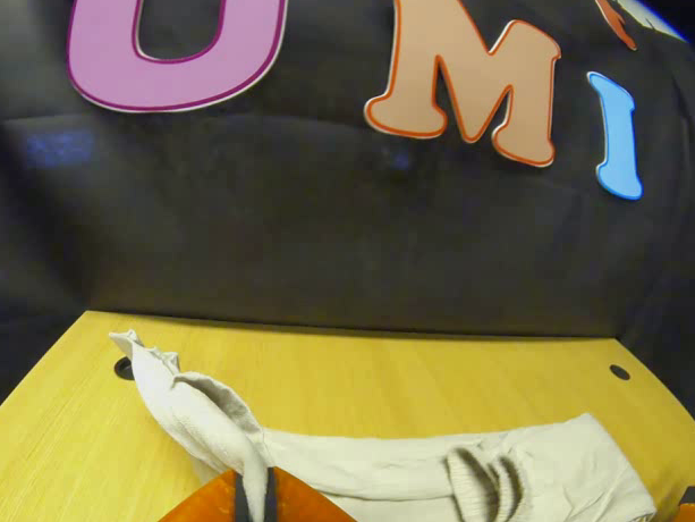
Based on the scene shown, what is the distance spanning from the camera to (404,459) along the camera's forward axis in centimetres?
30.3

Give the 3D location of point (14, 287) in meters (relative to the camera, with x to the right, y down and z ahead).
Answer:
(-0.505, 0.025, 0.384)

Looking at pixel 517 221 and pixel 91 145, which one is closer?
pixel 91 145

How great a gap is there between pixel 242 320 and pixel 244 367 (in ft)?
0.354

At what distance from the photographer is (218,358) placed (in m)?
0.447

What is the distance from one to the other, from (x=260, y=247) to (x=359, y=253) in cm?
13.6

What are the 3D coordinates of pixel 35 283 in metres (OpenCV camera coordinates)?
(-0.466, 0.020, 0.401)

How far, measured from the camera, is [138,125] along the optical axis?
36.0 centimetres

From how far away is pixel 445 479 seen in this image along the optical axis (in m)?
0.273

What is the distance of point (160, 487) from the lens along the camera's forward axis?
0.218m

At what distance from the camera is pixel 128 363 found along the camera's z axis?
0.389 metres

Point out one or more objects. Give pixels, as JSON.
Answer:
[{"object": "trousers", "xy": [206, 409]}]

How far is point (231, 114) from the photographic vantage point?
0.379 meters

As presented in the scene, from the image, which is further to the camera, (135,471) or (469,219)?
(469,219)

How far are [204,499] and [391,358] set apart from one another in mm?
450

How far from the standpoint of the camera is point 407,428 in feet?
1.201

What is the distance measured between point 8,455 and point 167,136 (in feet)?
1.450
